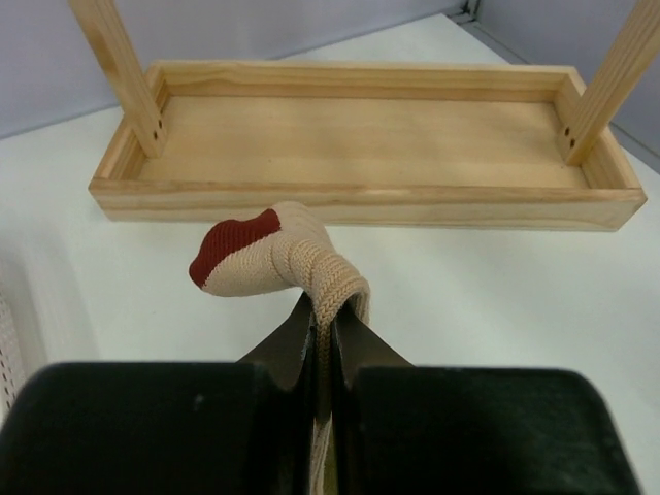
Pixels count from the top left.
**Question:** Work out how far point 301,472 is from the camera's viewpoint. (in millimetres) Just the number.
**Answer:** 74

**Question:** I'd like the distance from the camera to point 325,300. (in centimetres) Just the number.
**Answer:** 11.4

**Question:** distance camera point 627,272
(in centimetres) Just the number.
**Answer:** 41.2

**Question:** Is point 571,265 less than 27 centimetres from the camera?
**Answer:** No

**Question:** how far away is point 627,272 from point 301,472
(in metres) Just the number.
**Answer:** 0.459

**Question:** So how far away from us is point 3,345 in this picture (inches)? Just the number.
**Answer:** 12.5

